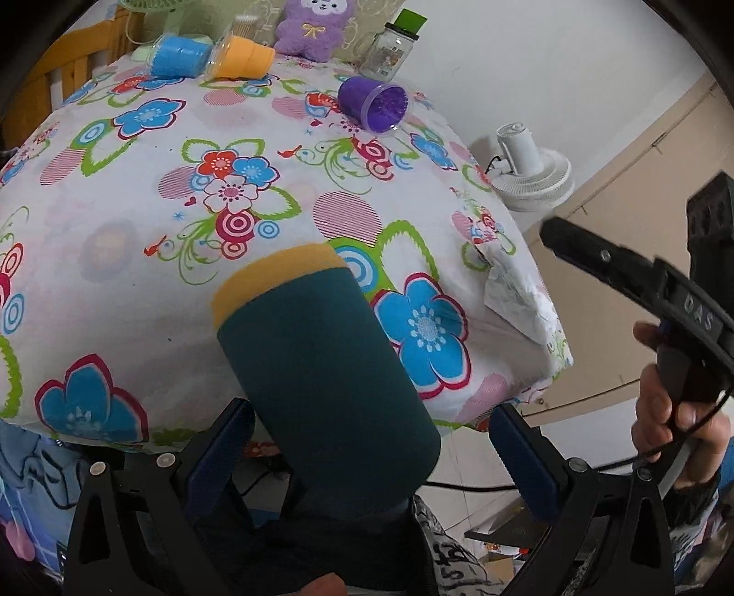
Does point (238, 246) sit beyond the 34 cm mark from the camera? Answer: No
